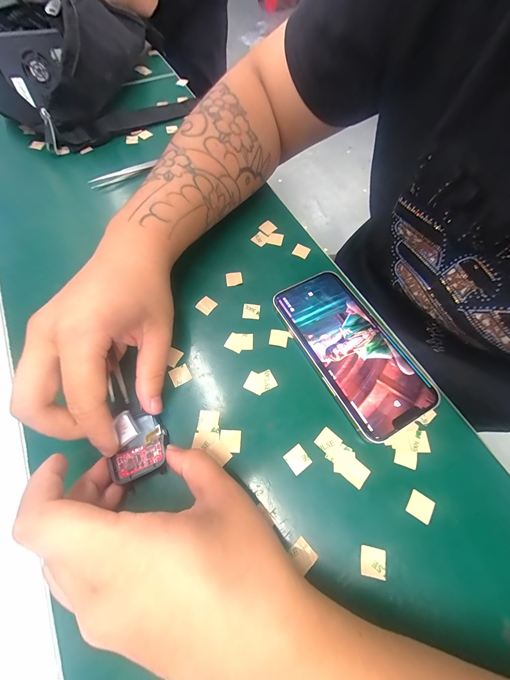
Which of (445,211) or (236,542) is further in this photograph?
(445,211)

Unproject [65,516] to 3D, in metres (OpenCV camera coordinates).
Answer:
(-0.079, 0.074, 0.109)

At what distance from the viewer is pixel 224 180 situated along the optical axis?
0.235m

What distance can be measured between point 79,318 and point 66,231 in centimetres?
32.4

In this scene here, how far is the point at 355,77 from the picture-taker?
20.6 cm

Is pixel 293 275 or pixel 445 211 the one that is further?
pixel 293 275

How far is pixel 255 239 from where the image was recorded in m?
0.275

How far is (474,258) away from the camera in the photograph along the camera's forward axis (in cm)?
18.6

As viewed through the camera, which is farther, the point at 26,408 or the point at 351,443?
the point at 351,443

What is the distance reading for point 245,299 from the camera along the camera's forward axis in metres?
0.244

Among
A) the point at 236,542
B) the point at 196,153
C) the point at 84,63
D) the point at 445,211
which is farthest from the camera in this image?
the point at 84,63

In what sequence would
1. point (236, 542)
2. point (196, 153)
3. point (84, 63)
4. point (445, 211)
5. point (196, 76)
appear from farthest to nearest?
point (196, 76) → point (84, 63) → point (196, 153) → point (445, 211) → point (236, 542)

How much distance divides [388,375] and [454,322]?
6.2cm

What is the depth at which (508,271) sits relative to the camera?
0.166 meters

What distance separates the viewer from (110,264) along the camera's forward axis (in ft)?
0.566

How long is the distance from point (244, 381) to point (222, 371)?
2.0 centimetres

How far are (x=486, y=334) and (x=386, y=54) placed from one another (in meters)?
0.213

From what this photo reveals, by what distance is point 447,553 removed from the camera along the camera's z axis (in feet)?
0.547

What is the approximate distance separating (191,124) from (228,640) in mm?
339

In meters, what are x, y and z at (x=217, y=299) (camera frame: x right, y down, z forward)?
(-0.035, -0.037, 0.242)

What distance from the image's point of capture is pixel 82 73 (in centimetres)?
30.2

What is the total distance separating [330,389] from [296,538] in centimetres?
10.1

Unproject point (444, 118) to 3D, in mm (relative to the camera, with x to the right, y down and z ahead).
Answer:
(118, -138, 163)
